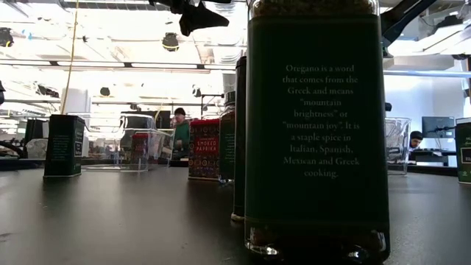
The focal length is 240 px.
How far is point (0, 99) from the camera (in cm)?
40.9
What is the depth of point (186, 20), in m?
0.473
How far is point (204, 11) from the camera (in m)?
0.467
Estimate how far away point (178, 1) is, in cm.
44.5
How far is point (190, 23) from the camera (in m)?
0.462
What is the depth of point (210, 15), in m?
0.464
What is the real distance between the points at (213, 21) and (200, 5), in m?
0.045
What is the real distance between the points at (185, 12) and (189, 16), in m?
0.010
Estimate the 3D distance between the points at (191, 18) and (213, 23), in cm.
4.4
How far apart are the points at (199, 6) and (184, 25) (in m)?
0.047
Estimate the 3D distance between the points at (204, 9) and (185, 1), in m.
0.037
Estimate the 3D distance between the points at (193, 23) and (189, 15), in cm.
2.4
